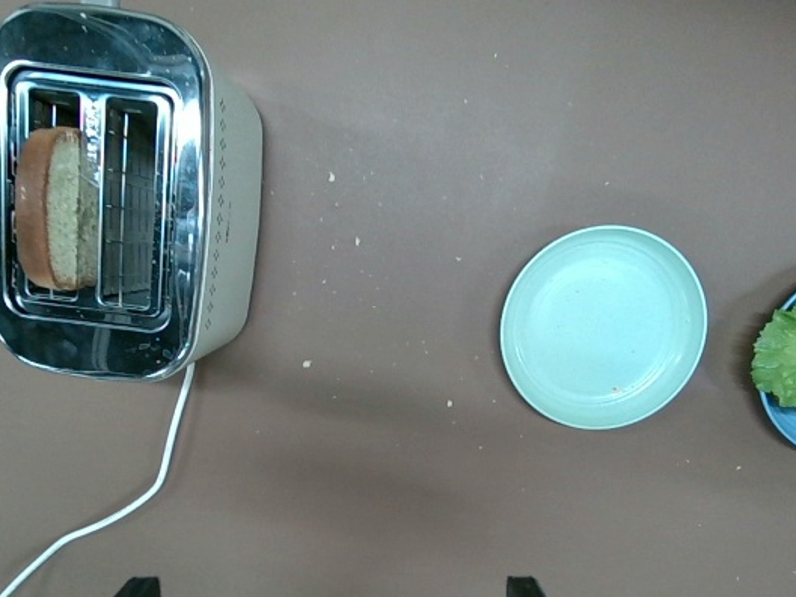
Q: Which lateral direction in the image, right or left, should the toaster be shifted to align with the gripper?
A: right
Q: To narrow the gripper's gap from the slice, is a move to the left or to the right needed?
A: left
